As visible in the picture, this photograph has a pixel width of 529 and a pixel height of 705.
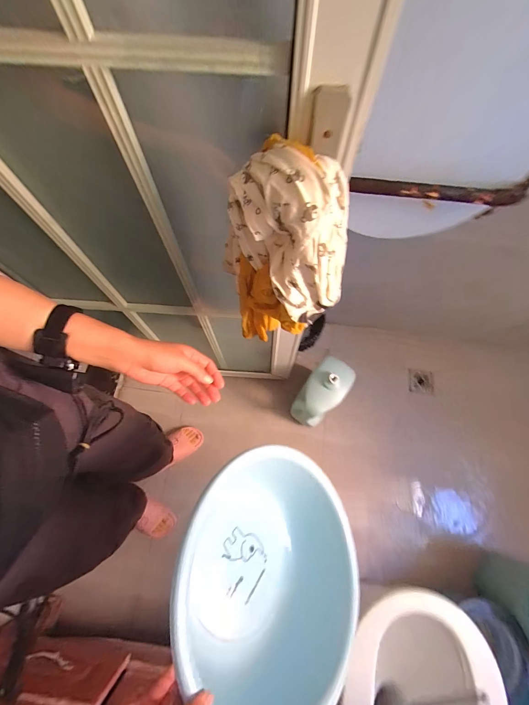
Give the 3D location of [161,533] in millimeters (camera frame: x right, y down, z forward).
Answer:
(-380, 666, 1071)

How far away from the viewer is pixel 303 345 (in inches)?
43.19

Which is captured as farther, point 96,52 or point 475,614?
point 475,614

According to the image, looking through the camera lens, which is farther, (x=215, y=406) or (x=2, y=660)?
(x=215, y=406)

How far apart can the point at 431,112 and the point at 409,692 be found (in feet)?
4.04

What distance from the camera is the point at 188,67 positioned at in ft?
0.83

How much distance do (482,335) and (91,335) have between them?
137.8 centimetres

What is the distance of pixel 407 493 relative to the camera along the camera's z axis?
120.3 centimetres

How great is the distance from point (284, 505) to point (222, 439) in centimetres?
60.0

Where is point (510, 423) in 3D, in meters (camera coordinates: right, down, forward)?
(1.376, 0.395, 1.625)

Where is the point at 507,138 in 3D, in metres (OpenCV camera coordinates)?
(0.360, -0.317, 0.431)

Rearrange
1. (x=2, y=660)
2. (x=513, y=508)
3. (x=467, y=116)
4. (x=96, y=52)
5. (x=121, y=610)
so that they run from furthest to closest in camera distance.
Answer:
(x=513, y=508)
(x=121, y=610)
(x=2, y=660)
(x=467, y=116)
(x=96, y=52)

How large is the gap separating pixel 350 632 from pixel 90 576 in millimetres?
1049

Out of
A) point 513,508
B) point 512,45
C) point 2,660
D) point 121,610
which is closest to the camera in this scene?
point 512,45

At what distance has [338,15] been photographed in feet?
1.06

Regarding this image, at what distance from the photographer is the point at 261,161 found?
287 mm

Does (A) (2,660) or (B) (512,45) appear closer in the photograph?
(B) (512,45)

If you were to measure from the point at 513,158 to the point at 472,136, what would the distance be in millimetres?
101

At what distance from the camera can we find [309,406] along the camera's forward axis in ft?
3.21

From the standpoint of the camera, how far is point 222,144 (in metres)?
0.46

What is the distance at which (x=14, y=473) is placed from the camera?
341 millimetres

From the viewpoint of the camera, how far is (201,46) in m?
0.24

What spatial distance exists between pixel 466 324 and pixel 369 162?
1.01m
